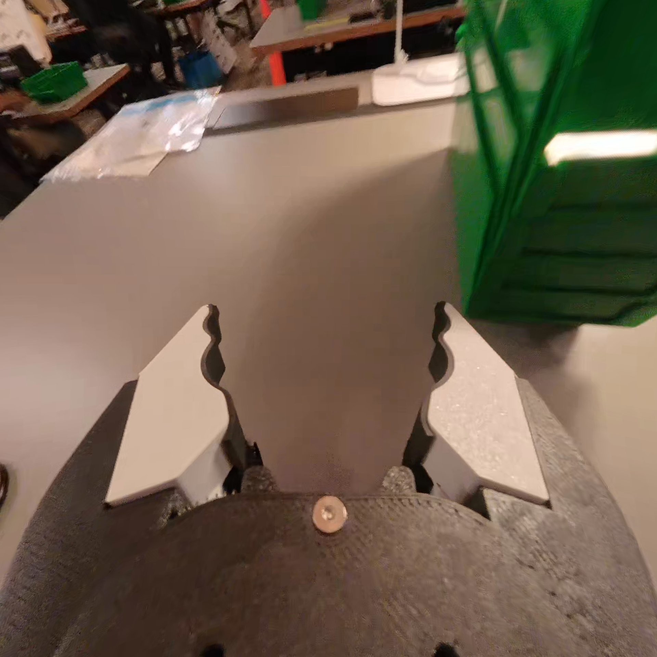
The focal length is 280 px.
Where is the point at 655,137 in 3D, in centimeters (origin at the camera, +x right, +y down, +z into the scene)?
(11.4, -6.7, 9.6)

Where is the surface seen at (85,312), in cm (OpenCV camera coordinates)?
(-24.8, -1.7, 28.0)

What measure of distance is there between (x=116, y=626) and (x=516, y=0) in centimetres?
23.6

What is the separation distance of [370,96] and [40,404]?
23.39 inches

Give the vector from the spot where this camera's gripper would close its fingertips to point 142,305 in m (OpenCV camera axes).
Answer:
(-0.185, -0.007, 0.122)

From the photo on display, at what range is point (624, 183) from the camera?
0.101 meters

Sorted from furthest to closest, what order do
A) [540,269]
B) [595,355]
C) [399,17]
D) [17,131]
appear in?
[17,131], [399,17], [595,355], [540,269]

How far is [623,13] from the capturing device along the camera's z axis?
0.294 ft

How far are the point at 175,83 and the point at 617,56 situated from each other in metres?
4.657

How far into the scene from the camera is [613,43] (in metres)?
0.097

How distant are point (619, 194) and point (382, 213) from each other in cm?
21.1

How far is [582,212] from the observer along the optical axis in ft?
0.365

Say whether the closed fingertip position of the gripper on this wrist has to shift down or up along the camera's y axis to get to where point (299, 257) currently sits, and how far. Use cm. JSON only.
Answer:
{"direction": "up", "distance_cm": 5.5}

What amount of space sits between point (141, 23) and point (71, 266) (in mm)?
3994

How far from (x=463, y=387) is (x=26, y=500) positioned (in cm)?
28.5

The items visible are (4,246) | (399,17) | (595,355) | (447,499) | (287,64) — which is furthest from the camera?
(287,64)

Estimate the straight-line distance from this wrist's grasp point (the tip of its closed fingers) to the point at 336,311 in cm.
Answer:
8.4

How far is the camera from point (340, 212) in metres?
0.309

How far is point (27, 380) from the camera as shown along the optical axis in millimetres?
243

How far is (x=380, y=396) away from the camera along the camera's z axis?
191mm

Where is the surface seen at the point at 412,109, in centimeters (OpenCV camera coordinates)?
(12.7, -32.9, 41.4)

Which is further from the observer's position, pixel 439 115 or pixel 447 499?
pixel 439 115

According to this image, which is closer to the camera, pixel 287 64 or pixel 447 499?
pixel 447 499

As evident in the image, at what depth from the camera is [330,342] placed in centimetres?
22.1

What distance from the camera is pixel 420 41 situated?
127.8 centimetres

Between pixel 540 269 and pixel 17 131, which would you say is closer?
pixel 540 269

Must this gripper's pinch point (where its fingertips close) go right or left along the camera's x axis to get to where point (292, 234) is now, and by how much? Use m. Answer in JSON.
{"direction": "left", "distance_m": 0.040}
